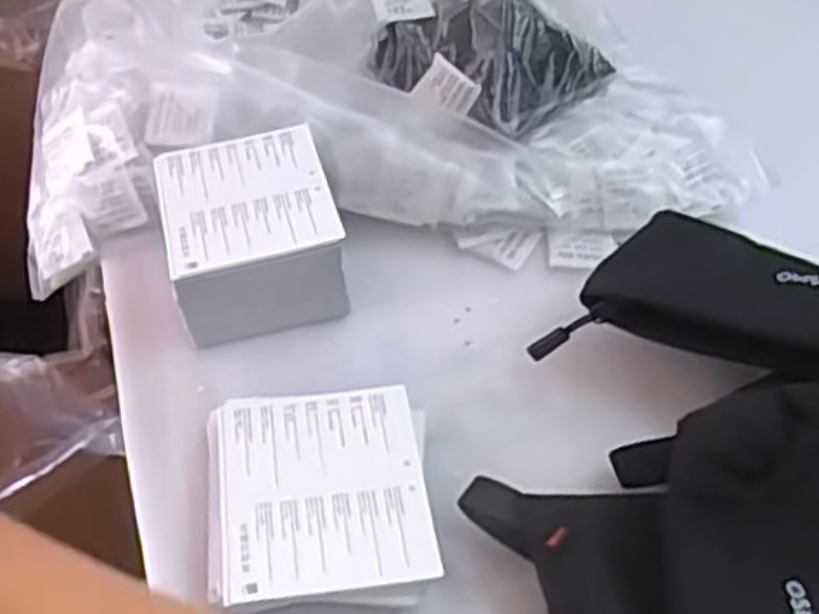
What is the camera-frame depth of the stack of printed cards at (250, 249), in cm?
52.8
